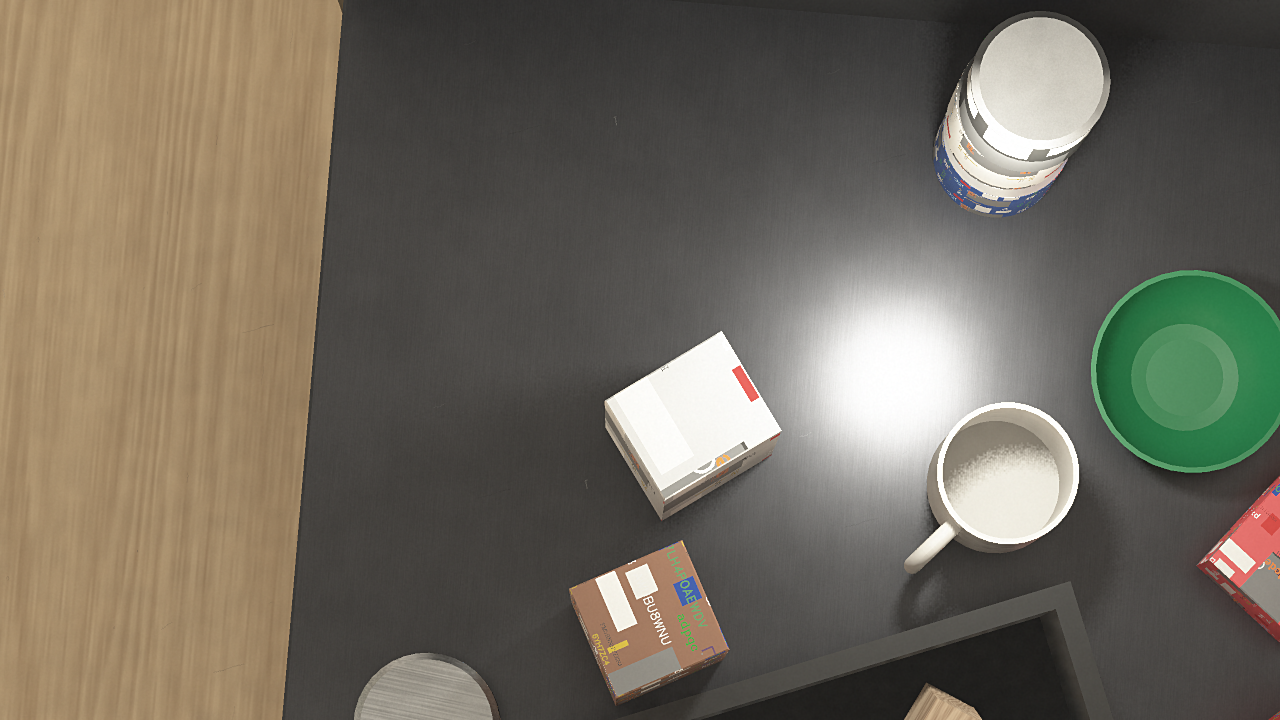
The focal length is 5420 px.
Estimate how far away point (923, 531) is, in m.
3.180
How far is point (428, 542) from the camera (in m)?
3.179
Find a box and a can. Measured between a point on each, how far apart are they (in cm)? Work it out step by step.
Box: pixel (649, 623), depth ≈ 297.8 cm
Can: pixel (1034, 91), depth ≈ 287.0 cm
Gap across the image ≈ 35.2 cm
Depth gap = 297.8 - 287.0 = 10.8 cm
Straight-line distance = √(gap across the image² + depth gap²) = √(35.2² + 10.8²) = 36.8 cm
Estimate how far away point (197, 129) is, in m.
4.109
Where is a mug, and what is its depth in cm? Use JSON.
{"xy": [998, 481], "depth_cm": 317.9}
